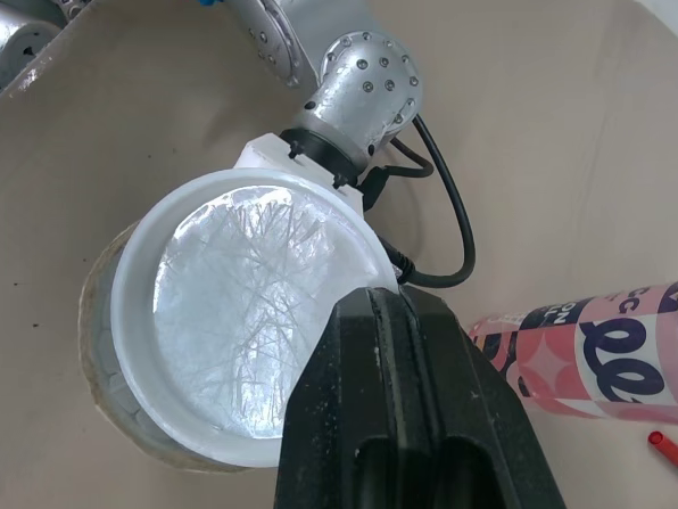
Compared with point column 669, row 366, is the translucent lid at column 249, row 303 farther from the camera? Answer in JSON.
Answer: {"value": false}
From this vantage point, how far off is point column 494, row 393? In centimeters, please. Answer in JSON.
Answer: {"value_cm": 6.3}
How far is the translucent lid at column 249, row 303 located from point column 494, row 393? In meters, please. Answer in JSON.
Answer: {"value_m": 0.063}
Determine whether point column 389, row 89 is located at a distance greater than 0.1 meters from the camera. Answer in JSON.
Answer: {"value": true}
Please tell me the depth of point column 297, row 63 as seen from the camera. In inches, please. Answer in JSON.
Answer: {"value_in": 8.9}
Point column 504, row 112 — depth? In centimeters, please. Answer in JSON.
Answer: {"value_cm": 36.6}
